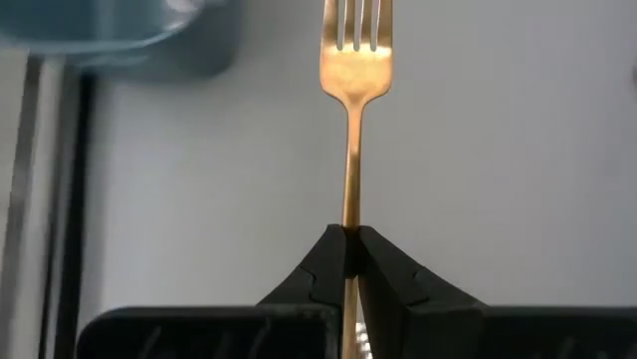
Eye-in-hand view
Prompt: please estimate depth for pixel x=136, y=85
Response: It's 25.5cm away.

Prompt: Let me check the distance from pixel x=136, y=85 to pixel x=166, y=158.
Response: The distance is about 6.5cm.

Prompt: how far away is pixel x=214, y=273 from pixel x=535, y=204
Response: I'd say 22.7cm.

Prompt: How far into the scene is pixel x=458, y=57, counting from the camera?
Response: I'd say 22.4cm.

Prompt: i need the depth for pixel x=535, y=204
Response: Depth: 20.9cm.

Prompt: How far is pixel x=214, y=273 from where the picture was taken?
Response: Around 23.7cm.

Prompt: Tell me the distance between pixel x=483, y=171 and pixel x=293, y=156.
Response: Around 13.1cm.

